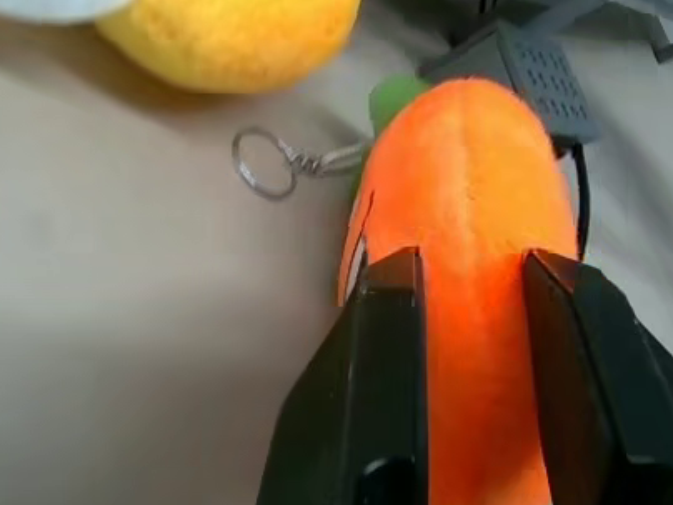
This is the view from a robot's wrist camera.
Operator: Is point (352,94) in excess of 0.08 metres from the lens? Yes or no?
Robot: yes
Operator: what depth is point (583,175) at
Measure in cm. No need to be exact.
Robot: Depth: 22 centimetres.
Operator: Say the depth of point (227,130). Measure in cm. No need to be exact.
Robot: Looks like 14 centimetres.
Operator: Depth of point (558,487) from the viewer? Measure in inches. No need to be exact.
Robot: 3 inches from the camera.
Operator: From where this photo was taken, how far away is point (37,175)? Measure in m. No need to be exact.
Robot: Around 0.11 metres.
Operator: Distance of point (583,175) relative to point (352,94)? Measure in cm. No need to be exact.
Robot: 9 centimetres
